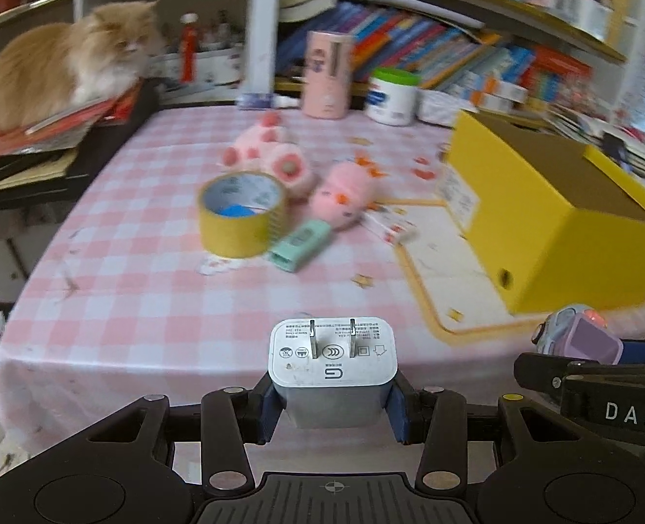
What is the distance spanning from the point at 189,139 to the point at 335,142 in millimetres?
233

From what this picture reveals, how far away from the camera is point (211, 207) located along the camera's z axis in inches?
13.41

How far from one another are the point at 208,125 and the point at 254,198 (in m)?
0.30

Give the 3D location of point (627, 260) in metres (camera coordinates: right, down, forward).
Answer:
(0.299, -0.008, 0.267)

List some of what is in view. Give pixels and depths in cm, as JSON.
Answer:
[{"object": "truck", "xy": [579, 337], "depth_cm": 14.3}, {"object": "white plug charger", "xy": [333, 364], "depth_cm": 11.3}]

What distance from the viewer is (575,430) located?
0.07 meters

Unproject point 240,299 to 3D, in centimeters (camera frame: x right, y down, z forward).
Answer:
(-6.6, 3.0, 28.7)

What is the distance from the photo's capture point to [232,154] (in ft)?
1.23

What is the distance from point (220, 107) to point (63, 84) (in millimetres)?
321

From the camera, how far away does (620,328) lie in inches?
11.86

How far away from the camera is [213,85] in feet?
2.58

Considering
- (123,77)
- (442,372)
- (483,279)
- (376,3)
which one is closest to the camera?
(442,372)

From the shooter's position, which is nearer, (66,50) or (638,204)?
(638,204)

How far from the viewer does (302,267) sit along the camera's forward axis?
12.70 inches

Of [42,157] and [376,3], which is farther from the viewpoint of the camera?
[376,3]

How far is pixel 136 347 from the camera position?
0.790ft

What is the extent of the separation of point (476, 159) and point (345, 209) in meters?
0.15

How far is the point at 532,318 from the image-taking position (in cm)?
29.9
